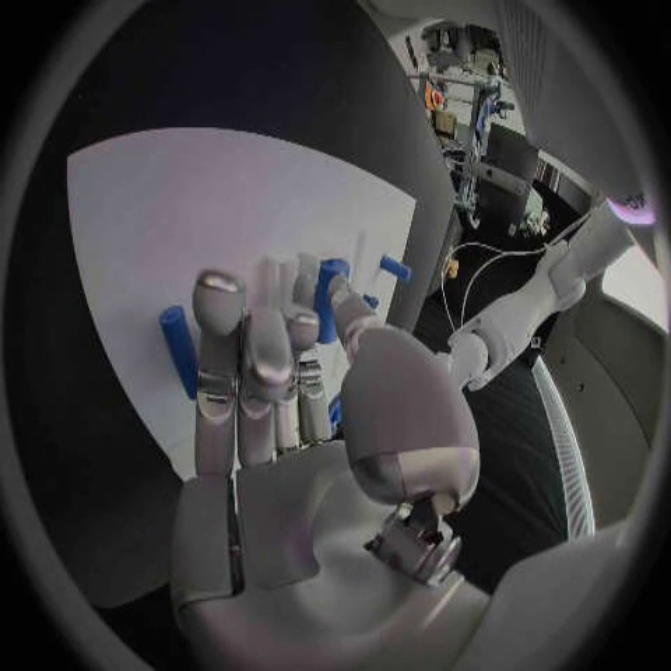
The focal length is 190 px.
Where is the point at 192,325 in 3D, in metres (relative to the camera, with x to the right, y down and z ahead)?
(-0.093, -0.005, 0.103)

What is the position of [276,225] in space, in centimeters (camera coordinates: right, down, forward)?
(-4.1, -6.3, 12.3)

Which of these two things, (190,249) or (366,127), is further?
(366,127)

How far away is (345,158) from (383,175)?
2.92 inches

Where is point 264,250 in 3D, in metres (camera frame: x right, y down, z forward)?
(-0.049, -0.048, 0.125)

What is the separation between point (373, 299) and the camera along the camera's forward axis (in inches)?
9.71

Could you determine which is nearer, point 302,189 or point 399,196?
point 302,189

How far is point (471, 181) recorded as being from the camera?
81.2 centimetres

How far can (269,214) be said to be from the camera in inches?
4.54

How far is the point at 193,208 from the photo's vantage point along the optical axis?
7.7cm

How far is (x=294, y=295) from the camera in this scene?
0.164m

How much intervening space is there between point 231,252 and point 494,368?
1.492 ft

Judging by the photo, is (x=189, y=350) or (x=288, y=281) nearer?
(x=189, y=350)

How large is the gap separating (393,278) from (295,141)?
0.870 ft

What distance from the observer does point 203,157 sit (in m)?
0.068

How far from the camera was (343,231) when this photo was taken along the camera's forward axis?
178mm

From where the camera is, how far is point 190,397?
0.106 m

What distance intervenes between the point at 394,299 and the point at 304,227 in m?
0.297

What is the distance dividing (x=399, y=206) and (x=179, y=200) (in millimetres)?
268

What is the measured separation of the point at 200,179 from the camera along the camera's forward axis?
2.87 inches

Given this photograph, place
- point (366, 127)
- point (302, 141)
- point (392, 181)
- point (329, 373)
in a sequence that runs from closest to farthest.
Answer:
point (302, 141)
point (366, 127)
point (392, 181)
point (329, 373)

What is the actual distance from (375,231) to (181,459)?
0.294 m

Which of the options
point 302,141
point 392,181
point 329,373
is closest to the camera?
point 302,141
